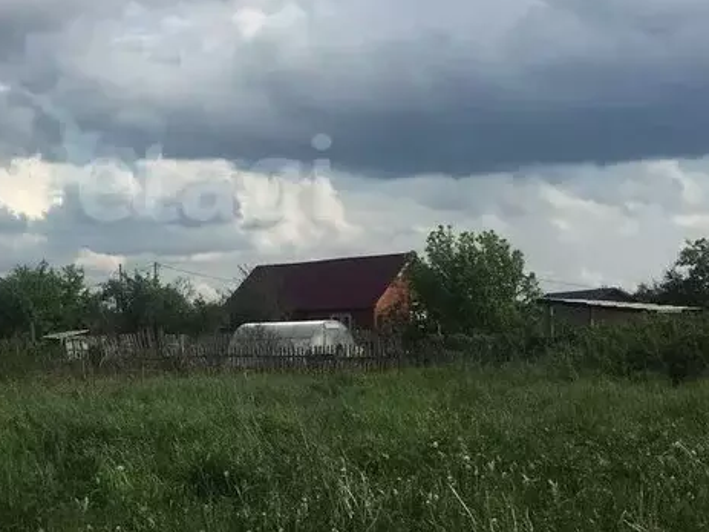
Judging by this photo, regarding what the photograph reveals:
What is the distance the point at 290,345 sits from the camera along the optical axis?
28.5 metres

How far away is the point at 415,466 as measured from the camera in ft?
32.3

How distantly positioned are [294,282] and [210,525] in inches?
1989

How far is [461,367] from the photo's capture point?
22725mm

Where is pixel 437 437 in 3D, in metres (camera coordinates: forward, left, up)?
(10.83, -0.69, -1.48)

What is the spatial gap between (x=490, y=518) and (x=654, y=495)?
175 cm

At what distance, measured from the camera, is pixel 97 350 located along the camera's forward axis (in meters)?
23.4

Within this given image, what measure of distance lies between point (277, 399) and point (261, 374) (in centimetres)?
617

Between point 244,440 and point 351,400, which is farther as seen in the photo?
point 351,400

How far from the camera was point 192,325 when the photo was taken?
5062 centimetres

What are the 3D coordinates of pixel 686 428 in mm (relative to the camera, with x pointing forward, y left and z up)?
(12375, -3169, -1552)

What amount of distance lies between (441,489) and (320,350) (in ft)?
60.3

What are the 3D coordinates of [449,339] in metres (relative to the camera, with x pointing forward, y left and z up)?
(27.24, -2.03, -1.59)

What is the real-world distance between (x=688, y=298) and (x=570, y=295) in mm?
11944

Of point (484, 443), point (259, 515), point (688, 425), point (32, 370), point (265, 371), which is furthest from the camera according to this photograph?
point (265, 371)

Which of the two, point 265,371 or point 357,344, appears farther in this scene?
point 357,344

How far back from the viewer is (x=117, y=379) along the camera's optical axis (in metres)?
19.7

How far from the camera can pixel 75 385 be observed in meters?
17.5

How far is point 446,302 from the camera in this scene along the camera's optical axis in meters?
40.7

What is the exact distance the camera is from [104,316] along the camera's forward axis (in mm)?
53115

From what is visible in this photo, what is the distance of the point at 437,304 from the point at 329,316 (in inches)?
561

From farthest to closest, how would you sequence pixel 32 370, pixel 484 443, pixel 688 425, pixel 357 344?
pixel 357 344 → pixel 32 370 → pixel 688 425 → pixel 484 443

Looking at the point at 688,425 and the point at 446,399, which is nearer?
the point at 688,425
